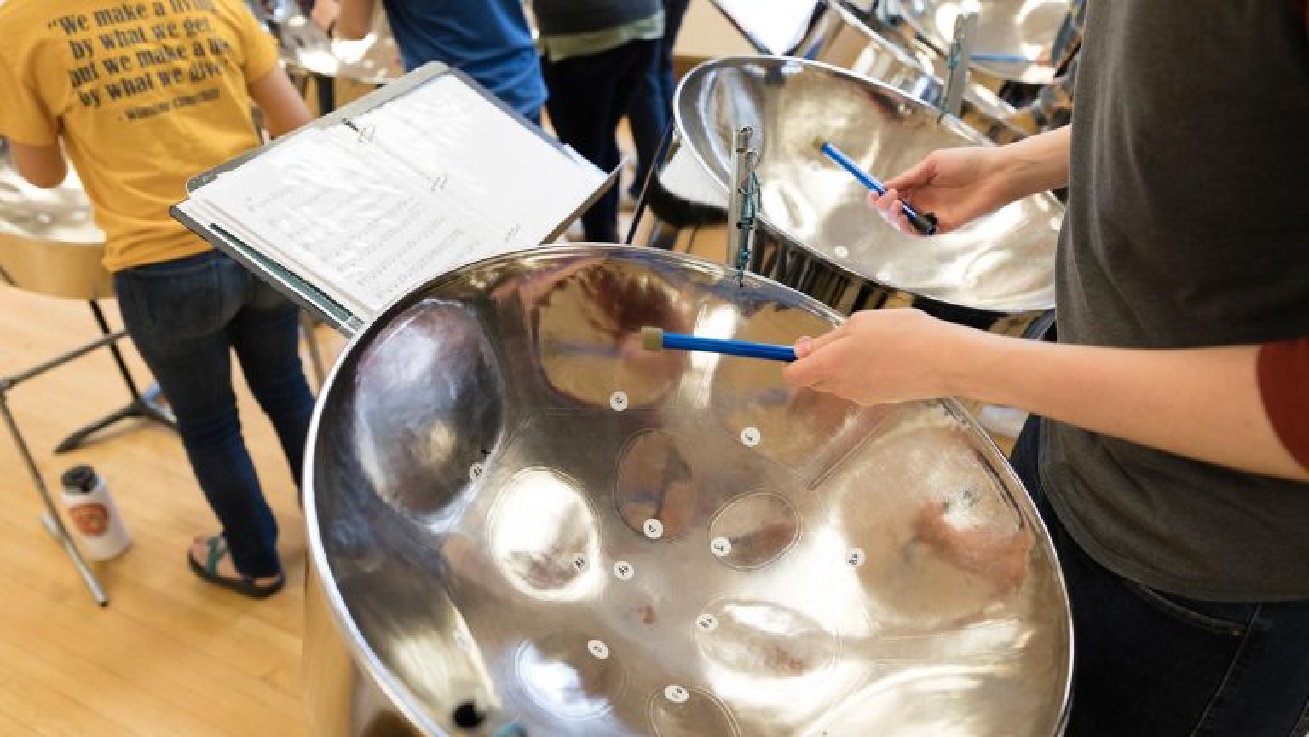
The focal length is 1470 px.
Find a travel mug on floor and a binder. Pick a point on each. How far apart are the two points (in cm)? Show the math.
Travel mug on floor: at (94, 514), depth ≈ 253.9 cm
Binder: at (389, 193), depth ≈ 173.7 cm
Difference across the image ≈ 79.8 cm
Depth difference = 253.9 - 173.7 = 80.2 cm
Distance = √(difference across the image² + depth difference²) = √(79.8² + 80.2²) = 113.1 cm
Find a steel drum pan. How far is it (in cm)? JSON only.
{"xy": [834, 203], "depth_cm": 216.0}
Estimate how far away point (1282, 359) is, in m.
1.202
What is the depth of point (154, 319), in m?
2.182
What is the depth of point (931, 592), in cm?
149.0
